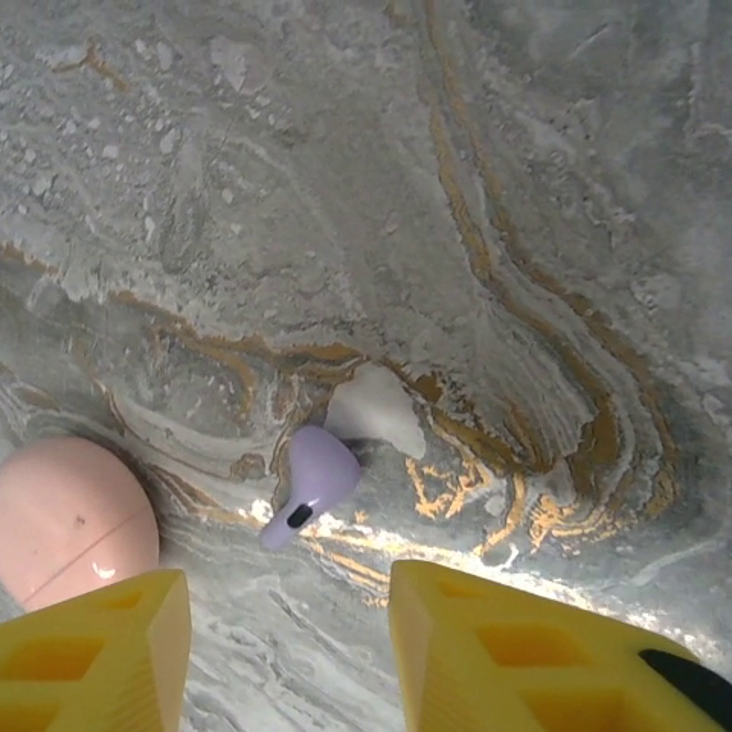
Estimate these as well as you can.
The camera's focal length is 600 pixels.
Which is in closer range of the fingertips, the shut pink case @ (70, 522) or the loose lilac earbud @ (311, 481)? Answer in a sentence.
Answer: When the shut pink case @ (70, 522) and the loose lilac earbud @ (311, 481) are compared by distance to the fingertips, the closer is the loose lilac earbud.
